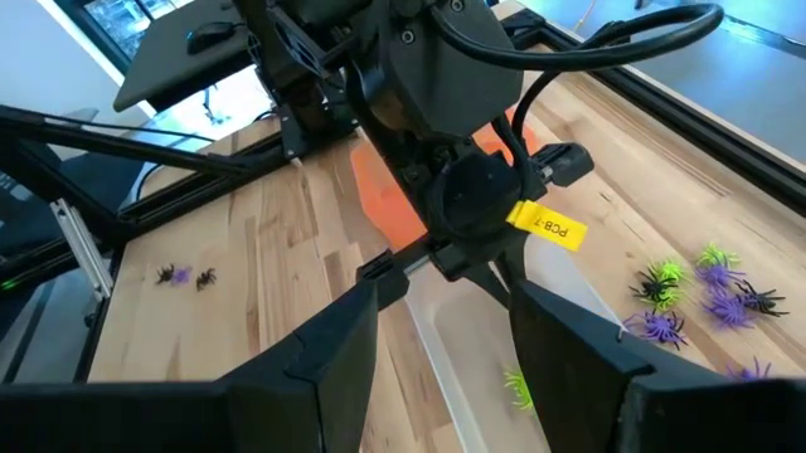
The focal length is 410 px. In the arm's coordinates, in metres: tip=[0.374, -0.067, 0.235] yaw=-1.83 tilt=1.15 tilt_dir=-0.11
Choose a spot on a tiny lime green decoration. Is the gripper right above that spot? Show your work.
Tiny lime green decoration: at (714, 257)
Spot straight below the gripper: below the image
Offset right in the image ≈ 0.173 m
Offset up in the image ≈ 0.151 m
Image right, in the arm's axes = (cos(yaw), sin(yaw)) = (cos(-1.83), sin(-1.83)) = (-0.256, -0.967)
Image up, in the arm's axes = (-sin(yaw), cos(yaw)) = (0.967, -0.256)
Move = offset right × image right + offset up × image up = 0.173 × (-0.256, -0.967) + 0.151 × (0.967, -0.256) = (0.102, -0.206) m
Goal = tip + move = (0.374, -0.067) + (0.102, -0.206) = (0.476, -0.273) m
Length of the move = √(0.102² + (-0.206)²) = 0.230 m
Lined up (within 0.02 m)? 0.230 ≥ 0.02, so no
